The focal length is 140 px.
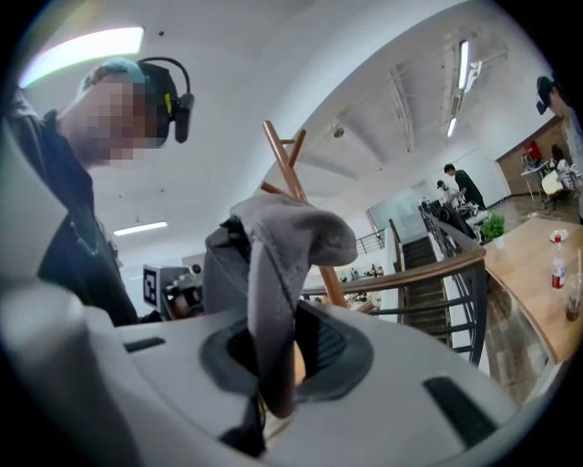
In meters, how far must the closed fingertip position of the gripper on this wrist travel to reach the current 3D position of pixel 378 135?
4.505

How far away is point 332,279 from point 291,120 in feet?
3.952

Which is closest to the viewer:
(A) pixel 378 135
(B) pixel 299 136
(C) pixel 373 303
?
(C) pixel 373 303

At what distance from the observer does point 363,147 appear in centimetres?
324.1

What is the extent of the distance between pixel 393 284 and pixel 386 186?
17.208 ft

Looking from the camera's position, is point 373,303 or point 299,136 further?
point 299,136

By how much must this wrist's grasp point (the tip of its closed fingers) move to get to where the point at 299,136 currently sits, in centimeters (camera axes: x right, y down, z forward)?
(2.4, -28.4, 18.0)

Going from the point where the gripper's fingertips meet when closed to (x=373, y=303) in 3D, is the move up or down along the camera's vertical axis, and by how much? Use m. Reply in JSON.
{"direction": "down", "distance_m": 0.073}

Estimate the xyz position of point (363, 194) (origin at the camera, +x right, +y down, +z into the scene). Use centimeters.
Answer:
(285.5, -158.1, 508.4)

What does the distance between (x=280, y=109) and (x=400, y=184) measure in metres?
5.078

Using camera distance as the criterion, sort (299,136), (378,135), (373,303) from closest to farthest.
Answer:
1. (373,303)
2. (299,136)
3. (378,135)

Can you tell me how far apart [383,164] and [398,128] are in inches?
64.55

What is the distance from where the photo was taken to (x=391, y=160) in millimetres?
3964

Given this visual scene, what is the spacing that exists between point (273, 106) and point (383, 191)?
5.054m

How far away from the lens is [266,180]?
136.0cm

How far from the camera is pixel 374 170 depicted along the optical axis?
4.381 meters

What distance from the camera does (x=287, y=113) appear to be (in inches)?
38.24

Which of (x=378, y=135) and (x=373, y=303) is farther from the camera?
(x=378, y=135)

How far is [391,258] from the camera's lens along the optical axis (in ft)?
11.866

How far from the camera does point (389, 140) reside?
3.147 meters

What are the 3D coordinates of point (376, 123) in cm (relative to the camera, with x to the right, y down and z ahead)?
(201.0, -262.4, 244.6)

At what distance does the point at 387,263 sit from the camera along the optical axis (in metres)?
3.489

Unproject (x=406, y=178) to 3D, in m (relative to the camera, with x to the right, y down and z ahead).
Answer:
(4.065, -1.976, 3.860)

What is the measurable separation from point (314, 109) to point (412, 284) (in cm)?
118.7

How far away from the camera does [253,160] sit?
1500mm

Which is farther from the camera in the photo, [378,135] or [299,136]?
[378,135]
